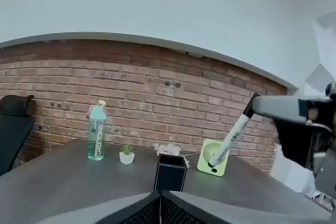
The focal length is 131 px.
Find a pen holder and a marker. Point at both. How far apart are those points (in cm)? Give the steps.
Pen holder: pixel (171, 172), depth ≈ 37.6 cm
Marker: pixel (230, 139), depth ≈ 19.6 cm
Difference across the image ≈ 14.1 cm
Depth difference = 37.6 - 19.6 = 18.0 cm
Distance = √(difference across the image² + depth difference²) = √(14.1² + 18.0²) = 22.9 cm
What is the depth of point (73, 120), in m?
0.807
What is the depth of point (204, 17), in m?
0.681
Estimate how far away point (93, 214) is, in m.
0.067
